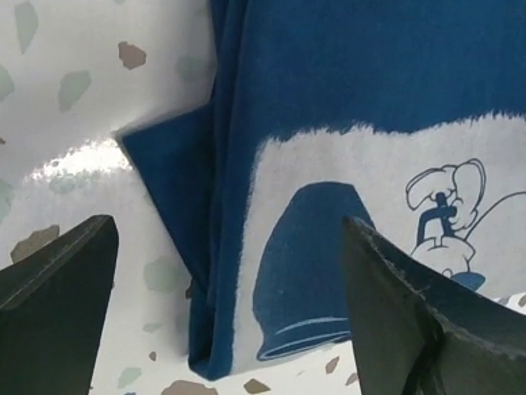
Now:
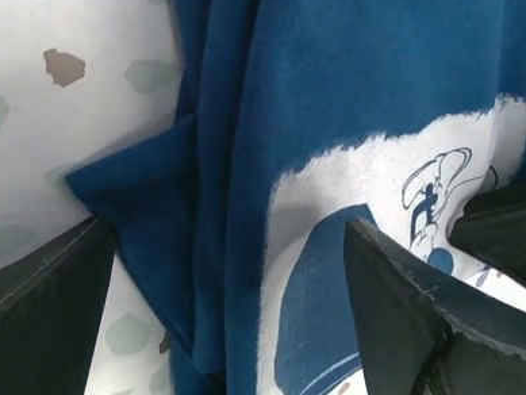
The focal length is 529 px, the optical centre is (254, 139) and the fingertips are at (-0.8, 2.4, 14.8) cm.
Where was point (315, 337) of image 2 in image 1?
[296, 288]
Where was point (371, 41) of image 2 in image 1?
[341, 41]
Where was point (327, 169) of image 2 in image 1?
[313, 145]
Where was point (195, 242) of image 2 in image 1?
[215, 198]
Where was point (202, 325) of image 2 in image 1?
[212, 267]
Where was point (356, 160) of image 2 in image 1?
[342, 144]
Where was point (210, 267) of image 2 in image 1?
[217, 217]
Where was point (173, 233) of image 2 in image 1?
[201, 192]
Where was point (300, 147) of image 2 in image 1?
[285, 121]
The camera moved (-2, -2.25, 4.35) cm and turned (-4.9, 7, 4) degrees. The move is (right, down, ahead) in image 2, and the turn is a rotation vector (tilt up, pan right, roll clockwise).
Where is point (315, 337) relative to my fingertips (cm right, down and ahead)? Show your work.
Match in image 1: (296, 288)
Lens distortion: small
Without the rotation = (296, 288) rotated by (4.9, -7, -4) degrees = (240, 239)
Shift in y = 239 - 337 = -98 px
Pixels from centre = 239 - 139 = 100 px
Depth = (focal length * move down - pixels from centre * move ahead) / shift = (529 * (-2.25) - 100 * 4.35) / (-98) = (-1190.25 - 435) / (-98) = -1625.25 / (-98) = 16.6 cm
Right of the camera = (x - centre x) * depth / focal length = (315 - 254) * 16.6 / 529 = 1.9 cm
Down from the camera = (y - centre y) * depth / focal length = (337 - 139) * 16.6 / 529 = 6.2 cm
From the fingertips = (right, down, depth) - fingertips = (1.9, 6.2, 16.6) - (-0.8, 2.4, 14.8) = (2.7, 3.8, 1.8) cm
Is that point where the fingertips would close? no
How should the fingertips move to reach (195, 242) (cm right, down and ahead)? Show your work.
Match in image 1: (215, 198)
Lens distortion: small
Without the rotation = (215, 198) rotated by (4.9, -7, -4) degrees = (152, 158)
Shift in y = 158 - 242 = -84 px
Pixels from centre = 158 - 139 = 19 px
Depth = (focal length * move down - pixels from centre * move ahead) / shift = (529 * (-2.25) - 19 * 4.35) / (-84) = (-1190.25 - 82.65) / (-84) = -1272.9 / (-84) = 15.2 cm
Right of the camera = (x - centre x) * depth / focal length = (195 - 254) * 15.2 / 529 = -1.7 cm
Down from the camera = (y - centre y) * depth / focal length = (242 - 139) * 15.2 / 529 = 3.0 cm
From the fingertips = (right, down, depth) - fingertips = (-1.7, 3.0, 15.2) - (-0.8, 2.4, 14.8) = (-0.9, 0.6, 0.4) cm
Is that point where the fingertips would close? yes
